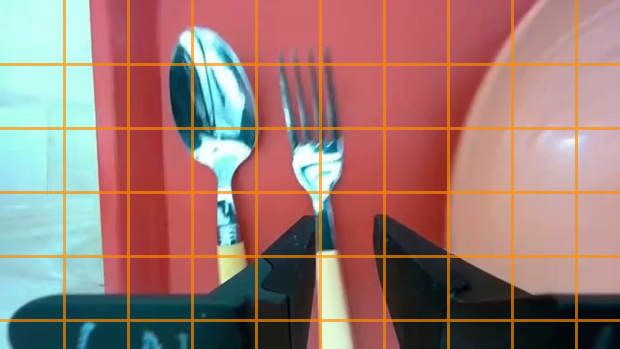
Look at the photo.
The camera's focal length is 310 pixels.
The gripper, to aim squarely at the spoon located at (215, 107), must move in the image up.
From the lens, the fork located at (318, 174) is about 165 mm away.
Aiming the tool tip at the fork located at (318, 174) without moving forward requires 7 mm left and 0 mm up.
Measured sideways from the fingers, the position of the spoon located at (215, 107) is 59 mm left.
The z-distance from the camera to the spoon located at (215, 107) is 158 mm.
